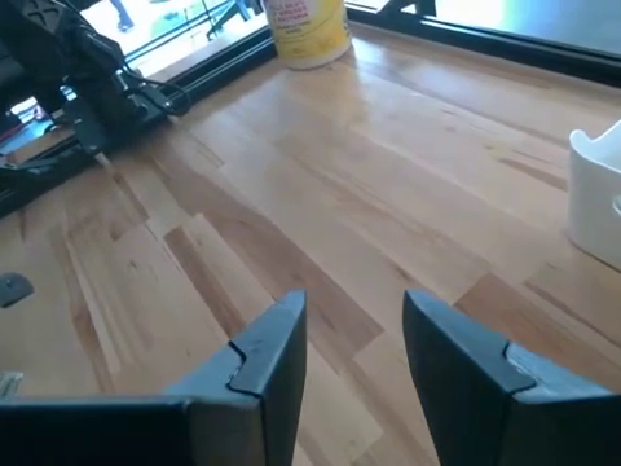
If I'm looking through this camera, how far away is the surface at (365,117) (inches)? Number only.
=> 18.0
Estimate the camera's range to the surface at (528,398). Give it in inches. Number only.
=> 2.2
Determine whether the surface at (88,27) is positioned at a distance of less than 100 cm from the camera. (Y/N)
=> Y.
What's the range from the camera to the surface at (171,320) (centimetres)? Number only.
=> 34.1
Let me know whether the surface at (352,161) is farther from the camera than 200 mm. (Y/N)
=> Y.
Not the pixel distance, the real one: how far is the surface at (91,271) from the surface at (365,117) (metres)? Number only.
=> 0.322
